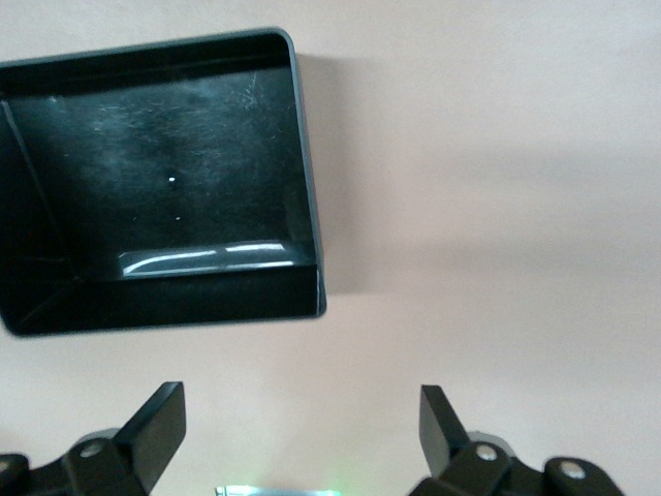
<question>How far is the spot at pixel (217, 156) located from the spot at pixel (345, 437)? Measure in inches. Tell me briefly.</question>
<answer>About 16.1 inches, straight-line.</answer>
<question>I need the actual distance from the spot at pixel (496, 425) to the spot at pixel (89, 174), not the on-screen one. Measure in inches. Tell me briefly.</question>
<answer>Straight line: 23.1 inches.</answer>
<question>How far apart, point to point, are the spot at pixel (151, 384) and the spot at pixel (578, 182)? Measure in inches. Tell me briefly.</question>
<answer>My estimate is 22.5 inches.</answer>
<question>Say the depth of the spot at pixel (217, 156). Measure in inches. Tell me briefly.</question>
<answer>Somewhere near 16.2 inches.</answer>
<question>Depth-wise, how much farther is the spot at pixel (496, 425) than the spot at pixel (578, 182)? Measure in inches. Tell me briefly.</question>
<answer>About 5.1 inches.</answer>
